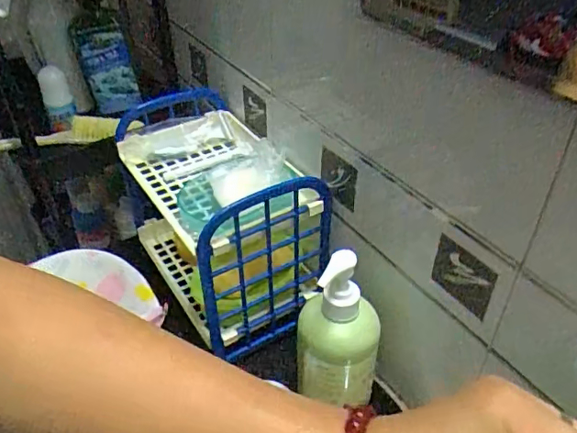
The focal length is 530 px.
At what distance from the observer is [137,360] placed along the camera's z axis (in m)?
0.26

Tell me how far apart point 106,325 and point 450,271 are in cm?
24.3

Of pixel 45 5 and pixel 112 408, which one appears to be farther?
pixel 45 5

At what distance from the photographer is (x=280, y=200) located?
0.46 metres

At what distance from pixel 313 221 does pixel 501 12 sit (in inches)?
9.18

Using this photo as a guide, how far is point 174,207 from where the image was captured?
52.0cm

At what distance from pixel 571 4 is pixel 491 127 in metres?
0.13

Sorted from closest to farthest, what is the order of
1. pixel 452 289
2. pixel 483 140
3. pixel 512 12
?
pixel 452 289 < pixel 512 12 < pixel 483 140

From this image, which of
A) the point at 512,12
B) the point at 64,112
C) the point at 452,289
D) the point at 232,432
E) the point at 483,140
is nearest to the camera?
the point at 232,432

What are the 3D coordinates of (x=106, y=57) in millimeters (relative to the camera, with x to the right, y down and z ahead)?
(-239, -210, 689)

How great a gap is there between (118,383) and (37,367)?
0.04 metres

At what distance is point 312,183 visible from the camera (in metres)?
0.47

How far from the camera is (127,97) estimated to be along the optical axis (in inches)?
28.62

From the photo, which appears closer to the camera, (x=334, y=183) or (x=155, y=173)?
(x=334, y=183)

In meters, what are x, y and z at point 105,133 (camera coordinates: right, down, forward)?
(-0.219, -0.099, 0.624)

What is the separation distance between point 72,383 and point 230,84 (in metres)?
0.54

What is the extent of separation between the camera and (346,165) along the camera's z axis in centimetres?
45.9

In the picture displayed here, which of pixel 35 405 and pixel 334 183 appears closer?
pixel 35 405

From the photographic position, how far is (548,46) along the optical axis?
474 millimetres

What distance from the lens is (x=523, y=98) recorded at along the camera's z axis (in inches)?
20.25

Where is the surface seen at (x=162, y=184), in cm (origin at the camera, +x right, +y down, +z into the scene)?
(-13.2, -3.3, 55.1)

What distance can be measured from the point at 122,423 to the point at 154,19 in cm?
58.4

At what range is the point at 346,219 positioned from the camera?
470mm
